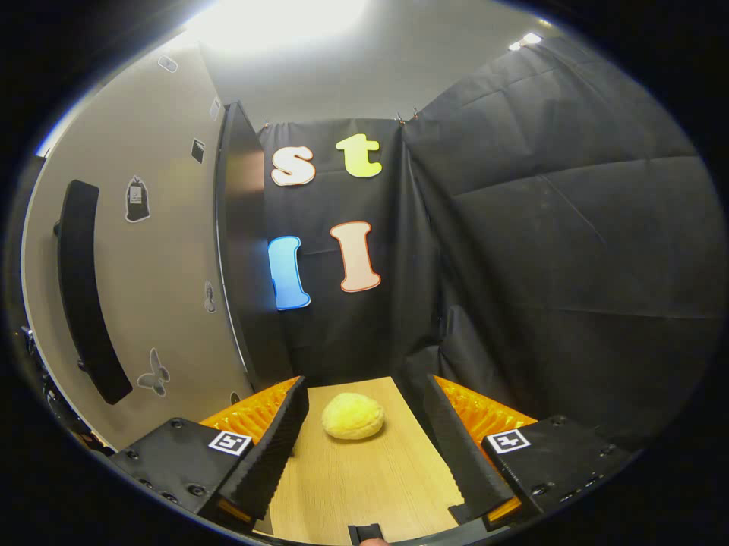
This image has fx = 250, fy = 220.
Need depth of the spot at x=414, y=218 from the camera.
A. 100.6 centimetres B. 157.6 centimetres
A
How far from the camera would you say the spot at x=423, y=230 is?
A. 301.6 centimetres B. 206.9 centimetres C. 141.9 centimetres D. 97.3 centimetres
D
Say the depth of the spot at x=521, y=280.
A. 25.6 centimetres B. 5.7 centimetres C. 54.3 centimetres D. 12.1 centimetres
C
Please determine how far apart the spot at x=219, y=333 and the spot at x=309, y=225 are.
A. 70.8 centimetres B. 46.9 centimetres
A
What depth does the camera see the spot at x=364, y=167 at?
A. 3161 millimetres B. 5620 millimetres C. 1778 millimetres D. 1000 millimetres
D
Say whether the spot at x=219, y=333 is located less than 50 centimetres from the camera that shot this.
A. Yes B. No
A
